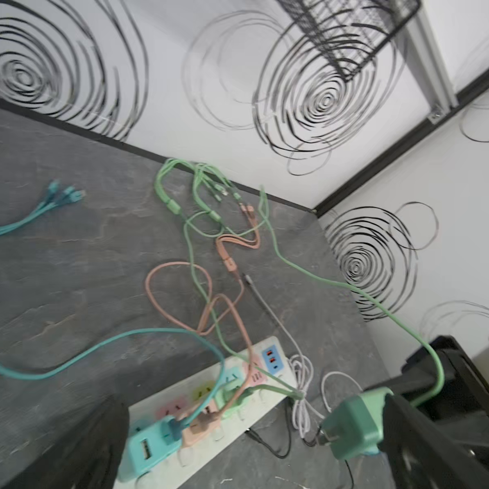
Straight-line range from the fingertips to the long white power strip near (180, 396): 233 mm.
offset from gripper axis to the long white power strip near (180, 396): Left: 79 mm, down: 175 mm.
